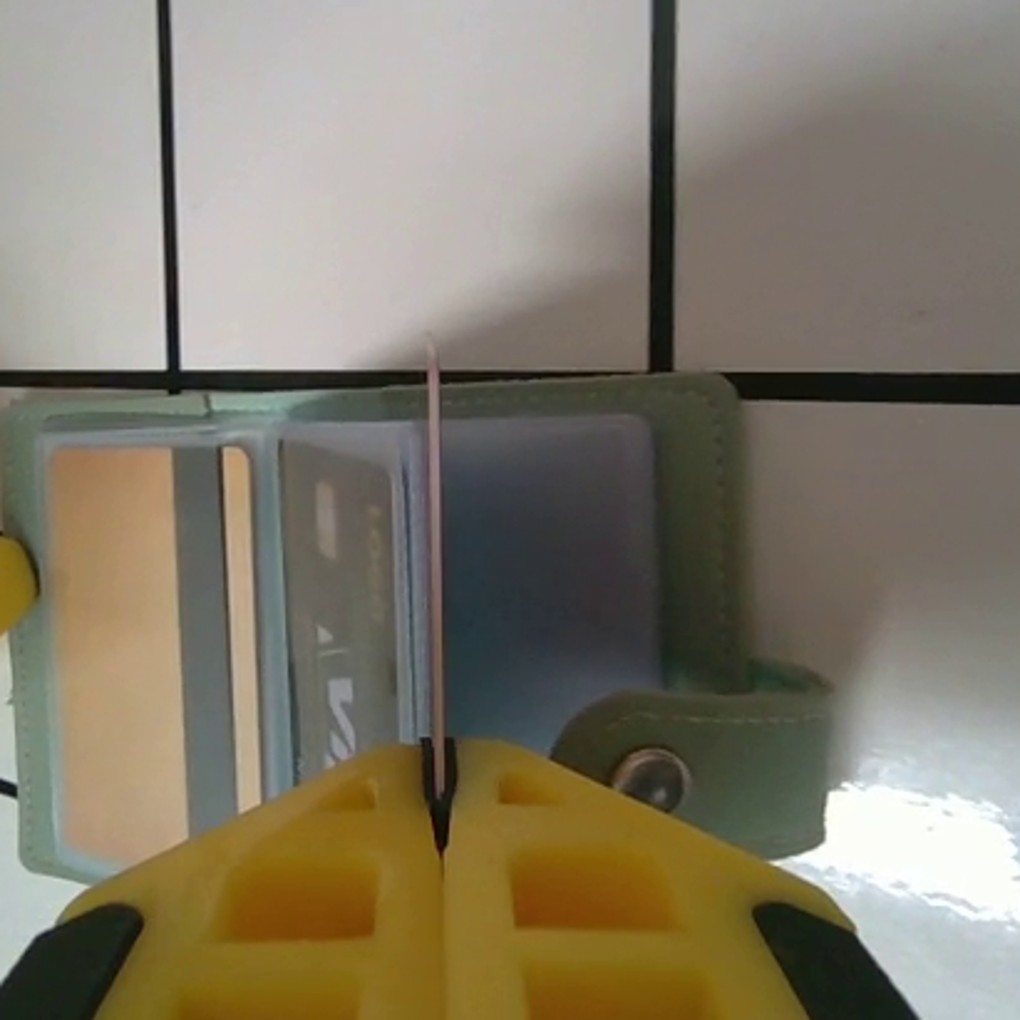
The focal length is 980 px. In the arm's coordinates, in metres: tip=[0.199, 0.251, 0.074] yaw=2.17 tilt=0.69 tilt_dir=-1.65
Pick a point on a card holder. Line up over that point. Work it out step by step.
Card holder: pixel (165, 715)
Spot straight below the gripper: (620, 682)
Gap right in the image ≈ -0.099 m
Gap up in the image ≈ -0.024 m
Image right, in the arm's axes = (cos(yaw), sin(yaw)) = (cos(2.17), sin(2.17)) = (-0.564, 0.826)
Image up, in the arm's axes = (-sin(yaw), cos(yaw)) = (-0.826, -0.564)
Move = gap right * image right + gap up * image up = -0.099 * (-0.564, 0.826) + (-0.024) * (-0.826, -0.564) = (0.076, -0.068) m
New position = tip + move = (0.199, 0.251) + (0.076, -0.068) = (0.275, 0.183) m
Distance to move = sqrt(0.076^2 + (-0.068)^2) = 0.102 m
Lined up to begin with (within 0.02 m)? 0.102 >= 0.02, so no
